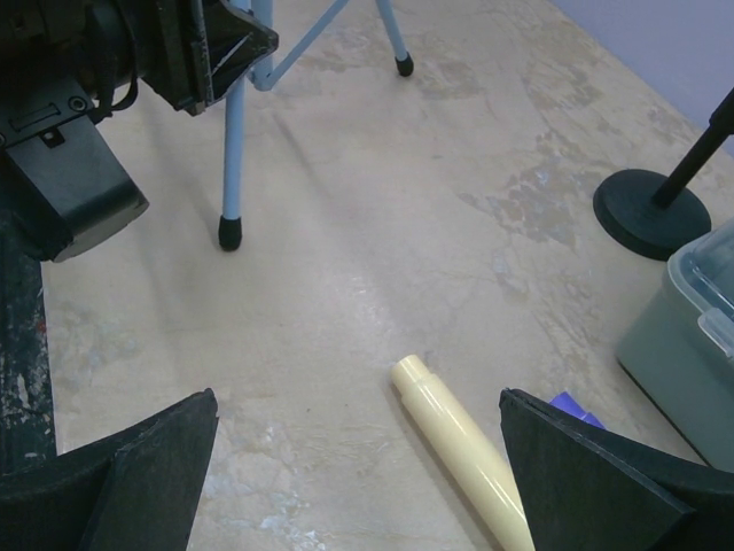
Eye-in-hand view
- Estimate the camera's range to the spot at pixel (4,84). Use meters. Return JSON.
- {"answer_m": 0.207}
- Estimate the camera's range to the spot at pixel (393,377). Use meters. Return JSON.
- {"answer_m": 0.347}
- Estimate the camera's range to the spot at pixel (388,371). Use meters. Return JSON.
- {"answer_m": 0.366}
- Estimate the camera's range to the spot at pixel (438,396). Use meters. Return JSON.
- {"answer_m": 0.328}
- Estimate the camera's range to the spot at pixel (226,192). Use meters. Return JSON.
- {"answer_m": 0.393}
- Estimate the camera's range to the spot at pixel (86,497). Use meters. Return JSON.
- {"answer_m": 0.075}
